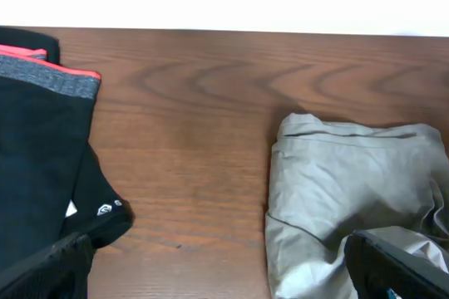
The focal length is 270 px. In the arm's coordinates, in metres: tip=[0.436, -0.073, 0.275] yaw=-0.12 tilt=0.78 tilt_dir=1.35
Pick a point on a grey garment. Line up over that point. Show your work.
Grey garment: at (362, 178)
Spot straight below the gripper: (198, 239)
Offset right in the image ≈ 0.221 m
Offset up in the image ≈ 0.082 m
Image right, in the arm's axes = (cos(yaw), sin(yaw)) = (cos(-0.12), sin(-0.12)) = (0.993, -0.120)
Image up, in the arm's axes = (-sin(yaw), cos(yaw)) = (0.120, 0.993)
Move = offset right · image right + offset up · image up = 0.221 · (0.993, -0.120) + 0.082 · (0.120, 0.993) = (0.229, 0.055) m
Goal = tip + move = (0.436, -0.073) + (0.229, 0.055) = (0.665, -0.018) m
Length of the move = √(0.229² + 0.055²) = 0.236 m
Already lined up (within 0.02 m)? 0.236 ≥ 0.02, so no
